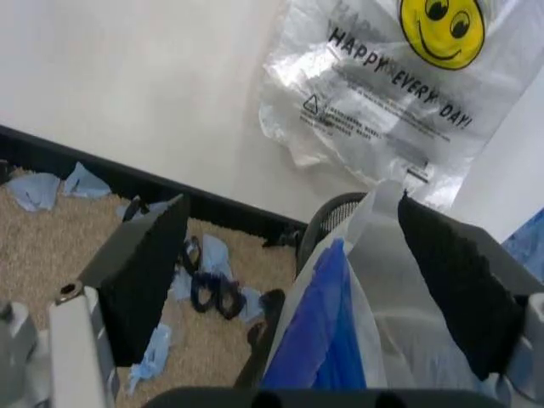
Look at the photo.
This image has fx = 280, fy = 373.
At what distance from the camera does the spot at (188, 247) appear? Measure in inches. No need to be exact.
I'd say 18in.
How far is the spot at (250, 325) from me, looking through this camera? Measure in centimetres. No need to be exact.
Approximately 44cm.
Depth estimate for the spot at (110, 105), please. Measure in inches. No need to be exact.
15in.
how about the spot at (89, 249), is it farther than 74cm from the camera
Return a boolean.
false
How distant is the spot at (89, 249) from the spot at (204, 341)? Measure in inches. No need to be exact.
Best guess: 8in.
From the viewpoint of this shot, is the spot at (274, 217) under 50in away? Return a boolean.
true
